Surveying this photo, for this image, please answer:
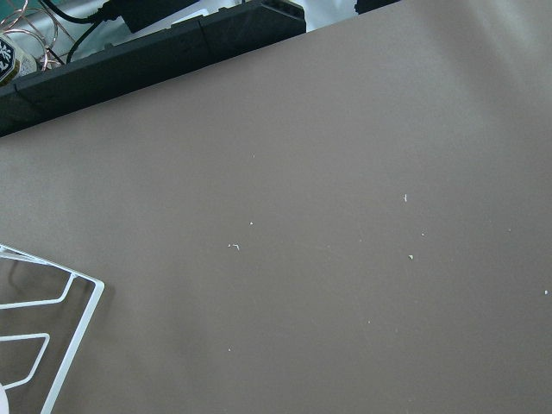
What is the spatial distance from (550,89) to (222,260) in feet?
1.192

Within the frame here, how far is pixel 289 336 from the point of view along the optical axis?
353mm

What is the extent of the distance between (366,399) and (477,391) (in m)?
0.093

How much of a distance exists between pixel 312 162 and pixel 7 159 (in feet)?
1.029

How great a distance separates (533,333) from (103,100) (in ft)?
1.531

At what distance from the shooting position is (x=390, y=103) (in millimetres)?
402

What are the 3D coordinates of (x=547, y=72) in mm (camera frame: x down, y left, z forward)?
(-138, -272, 401)

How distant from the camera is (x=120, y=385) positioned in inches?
13.85

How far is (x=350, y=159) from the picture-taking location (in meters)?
0.390

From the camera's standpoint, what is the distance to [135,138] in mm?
409

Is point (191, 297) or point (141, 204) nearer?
point (191, 297)

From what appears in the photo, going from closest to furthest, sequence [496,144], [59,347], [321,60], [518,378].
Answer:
[518,378], [59,347], [496,144], [321,60]

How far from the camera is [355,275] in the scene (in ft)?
1.190

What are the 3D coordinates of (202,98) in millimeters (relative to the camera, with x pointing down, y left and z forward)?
(-115, 77, 416)

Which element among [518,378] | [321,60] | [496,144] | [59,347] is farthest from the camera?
[321,60]

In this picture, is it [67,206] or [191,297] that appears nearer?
[191,297]

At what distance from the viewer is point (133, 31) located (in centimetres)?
55.1

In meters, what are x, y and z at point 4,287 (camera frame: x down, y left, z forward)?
(0.074, 0.257, 0.378)

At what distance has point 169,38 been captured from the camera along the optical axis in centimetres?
37.7

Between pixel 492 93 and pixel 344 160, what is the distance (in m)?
0.164

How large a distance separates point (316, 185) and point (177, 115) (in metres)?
0.161

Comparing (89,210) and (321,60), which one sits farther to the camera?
(321,60)

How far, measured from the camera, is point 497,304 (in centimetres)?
34.9
